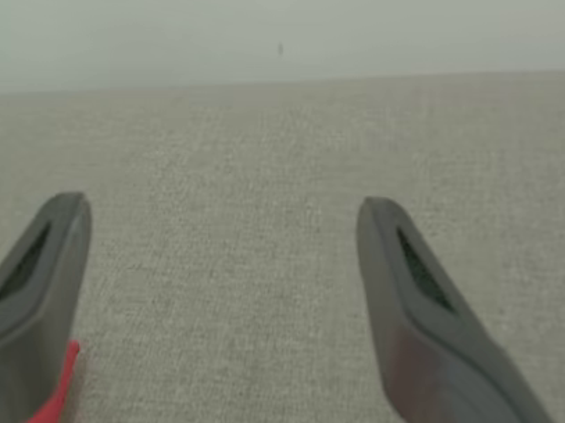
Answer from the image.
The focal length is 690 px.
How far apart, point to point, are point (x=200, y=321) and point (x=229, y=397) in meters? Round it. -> 0.04
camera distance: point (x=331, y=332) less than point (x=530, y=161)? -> Yes.
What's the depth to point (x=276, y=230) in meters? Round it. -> 0.30
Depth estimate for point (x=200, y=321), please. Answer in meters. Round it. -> 0.26
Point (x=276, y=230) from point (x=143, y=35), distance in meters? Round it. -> 0.47
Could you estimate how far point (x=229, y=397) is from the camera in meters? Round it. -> 0.23
